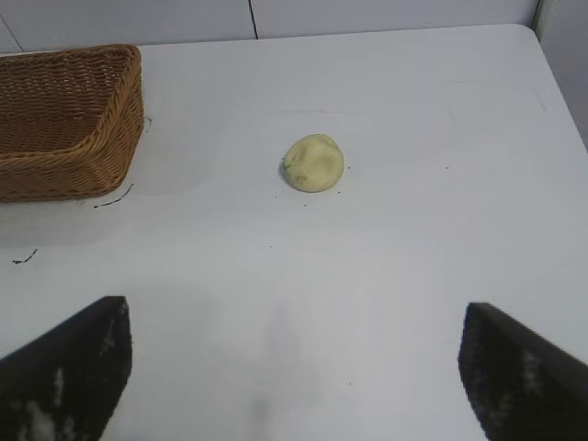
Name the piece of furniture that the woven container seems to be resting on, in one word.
Table

In this photo, does pixel (60, 43) lie less than 400 mm from the point the shot was taken from?
No.

Camera distance of the orange-brown wicker basket at (55, 165) in millimeters?
446 mm.

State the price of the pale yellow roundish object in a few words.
Can't tell from the photo.

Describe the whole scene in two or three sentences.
A pale yellow, roundish object sits by itself on a white surface, towards the top of the view. A brown woven basket is partly visible at the upper left, and a few dark marks are on the surface near it. Two dark, blurry shapes, probably the gripper's fingers, come in from the lower corners.

Where along the depth axis is the point at (312, 163), counting from the camera in millimeters?
480 mm.

